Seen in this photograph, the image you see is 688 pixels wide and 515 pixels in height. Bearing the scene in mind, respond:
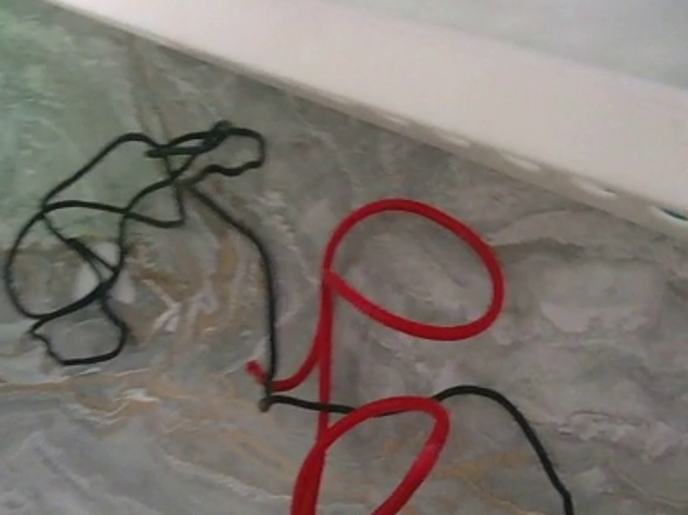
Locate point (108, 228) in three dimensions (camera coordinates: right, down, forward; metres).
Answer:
(-0.068, -0.008, 0.198)

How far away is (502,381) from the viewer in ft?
0.474

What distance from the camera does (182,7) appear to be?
0.296 ft

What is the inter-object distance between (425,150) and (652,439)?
0.265 feet

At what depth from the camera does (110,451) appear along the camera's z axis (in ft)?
0.599

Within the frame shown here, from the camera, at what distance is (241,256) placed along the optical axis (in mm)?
178

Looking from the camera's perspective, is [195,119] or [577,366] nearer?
[577,366]

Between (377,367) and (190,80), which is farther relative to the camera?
(190,80)

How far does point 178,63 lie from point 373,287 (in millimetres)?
91

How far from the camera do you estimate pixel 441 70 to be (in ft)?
0.241

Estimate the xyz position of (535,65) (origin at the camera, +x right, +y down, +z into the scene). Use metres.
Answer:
(0.019, -0.019, 0.069)

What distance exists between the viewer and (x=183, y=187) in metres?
0.190

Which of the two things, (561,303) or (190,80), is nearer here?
(561,303)

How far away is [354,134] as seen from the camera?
0.562ft

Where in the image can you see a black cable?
(126,214)

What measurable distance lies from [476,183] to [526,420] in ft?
0.177

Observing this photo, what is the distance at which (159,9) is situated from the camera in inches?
3.62

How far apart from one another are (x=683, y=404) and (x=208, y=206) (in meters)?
0.125
